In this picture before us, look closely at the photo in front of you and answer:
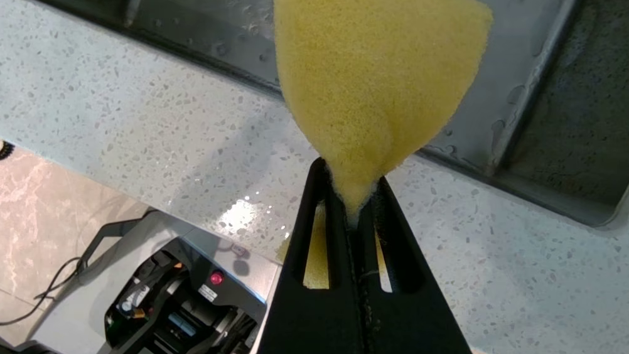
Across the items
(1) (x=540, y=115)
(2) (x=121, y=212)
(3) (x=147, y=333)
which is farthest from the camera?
(2) (x=121, y=212)

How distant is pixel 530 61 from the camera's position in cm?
47.1

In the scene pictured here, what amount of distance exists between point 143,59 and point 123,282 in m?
0.892

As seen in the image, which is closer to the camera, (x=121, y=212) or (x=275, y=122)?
(x=275, y=122)

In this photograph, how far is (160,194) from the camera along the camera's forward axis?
283 mm

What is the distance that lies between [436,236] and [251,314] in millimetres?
806

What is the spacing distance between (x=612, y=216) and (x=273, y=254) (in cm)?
22.4

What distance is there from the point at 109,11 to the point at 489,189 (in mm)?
449

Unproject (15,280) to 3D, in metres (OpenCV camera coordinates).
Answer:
(-0.991, 0.344, 1.305)

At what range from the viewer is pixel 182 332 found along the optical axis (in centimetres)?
96.9

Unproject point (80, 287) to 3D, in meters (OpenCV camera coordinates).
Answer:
(-0.606, 0.285, 1.025)

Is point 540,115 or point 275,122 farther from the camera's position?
point 540,115

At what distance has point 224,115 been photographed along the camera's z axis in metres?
0.273

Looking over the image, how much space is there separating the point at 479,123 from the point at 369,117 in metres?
0.411

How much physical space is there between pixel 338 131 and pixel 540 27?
1.525 feet

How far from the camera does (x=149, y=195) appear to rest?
0.284 m

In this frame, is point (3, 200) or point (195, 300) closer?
point (195, 300)

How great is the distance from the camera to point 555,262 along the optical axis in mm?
258

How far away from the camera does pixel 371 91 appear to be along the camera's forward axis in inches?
4.45

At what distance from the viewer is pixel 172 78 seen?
0.275 m

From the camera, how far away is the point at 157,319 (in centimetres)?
95.9

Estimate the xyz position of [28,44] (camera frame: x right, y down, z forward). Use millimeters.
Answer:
(-204, -95, 285)

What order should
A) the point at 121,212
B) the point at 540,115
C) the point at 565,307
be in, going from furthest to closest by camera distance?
the point at 121,212
the point at 540,115
the point at 565,307
